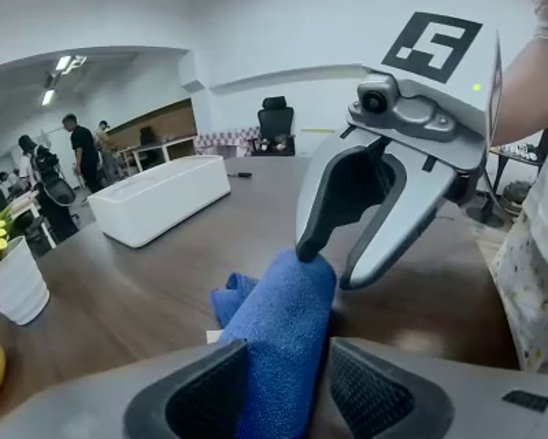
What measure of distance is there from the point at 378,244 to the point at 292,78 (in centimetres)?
306.1

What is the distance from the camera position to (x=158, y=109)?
358.3 cm

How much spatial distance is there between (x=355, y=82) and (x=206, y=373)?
2925 mm

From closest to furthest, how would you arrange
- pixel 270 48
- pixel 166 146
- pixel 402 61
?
pixel 402 61 < pixel 270 48 < pixel 166 146

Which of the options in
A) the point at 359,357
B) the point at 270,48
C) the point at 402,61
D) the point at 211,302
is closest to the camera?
the point at 359,357

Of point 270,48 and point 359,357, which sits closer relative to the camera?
point 359,357

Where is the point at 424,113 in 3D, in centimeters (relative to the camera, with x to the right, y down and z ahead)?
(9.2, -6.9, 10.5)

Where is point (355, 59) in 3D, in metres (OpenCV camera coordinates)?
(0.903, -1.881, 2.007)

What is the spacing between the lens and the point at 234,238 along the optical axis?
12.20 inches

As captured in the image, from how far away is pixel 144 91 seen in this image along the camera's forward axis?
346.5 centimetres

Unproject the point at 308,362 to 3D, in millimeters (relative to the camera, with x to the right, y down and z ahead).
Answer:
(18, 76, 94)

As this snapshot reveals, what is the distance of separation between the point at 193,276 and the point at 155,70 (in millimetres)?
4562

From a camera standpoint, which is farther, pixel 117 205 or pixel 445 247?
pixel 117 205

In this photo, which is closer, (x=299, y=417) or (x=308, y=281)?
(x=299, y=417)

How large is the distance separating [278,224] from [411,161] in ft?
0.767

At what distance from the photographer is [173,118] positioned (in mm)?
3596

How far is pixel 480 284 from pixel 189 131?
13.838 feet

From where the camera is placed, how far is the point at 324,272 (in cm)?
14.8

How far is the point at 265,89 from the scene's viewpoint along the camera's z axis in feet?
8.981

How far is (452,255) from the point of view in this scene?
0.680ft

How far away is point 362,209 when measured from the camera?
181 mm

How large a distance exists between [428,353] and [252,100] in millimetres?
3367

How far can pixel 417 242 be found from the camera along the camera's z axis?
0.242m
